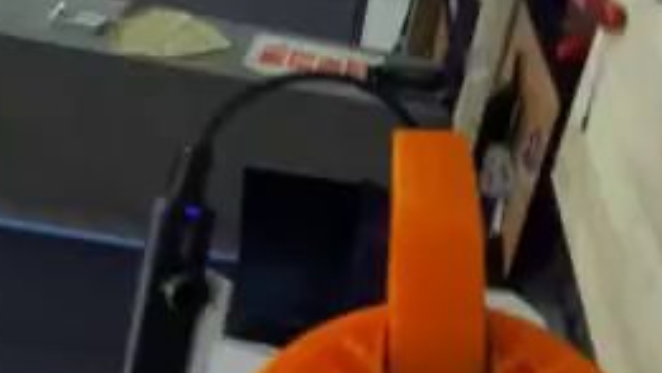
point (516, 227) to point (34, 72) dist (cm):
218
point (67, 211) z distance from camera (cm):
348
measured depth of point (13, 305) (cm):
318
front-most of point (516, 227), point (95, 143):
point (516, 227)
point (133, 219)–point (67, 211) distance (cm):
23
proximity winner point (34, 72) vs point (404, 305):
point (404, 305)
